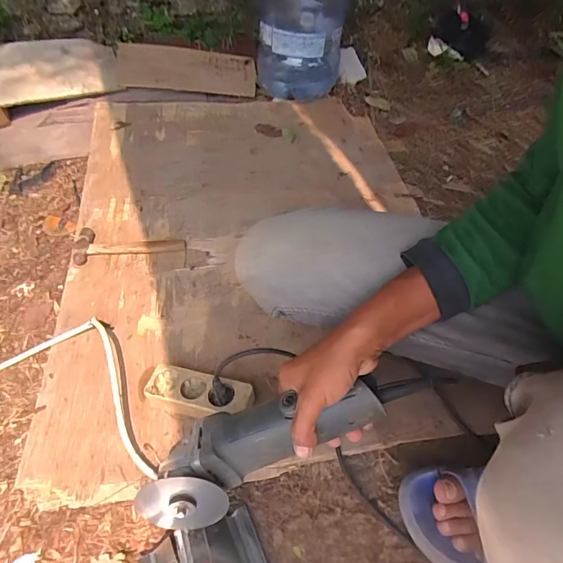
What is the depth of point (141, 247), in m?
0.857
